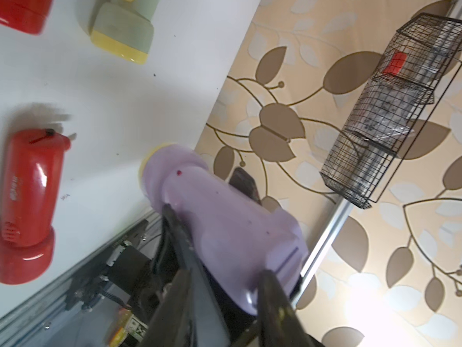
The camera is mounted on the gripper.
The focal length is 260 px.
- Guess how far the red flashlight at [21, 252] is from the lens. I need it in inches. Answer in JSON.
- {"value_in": 8.3}
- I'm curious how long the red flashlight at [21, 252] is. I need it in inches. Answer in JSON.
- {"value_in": 4.9}
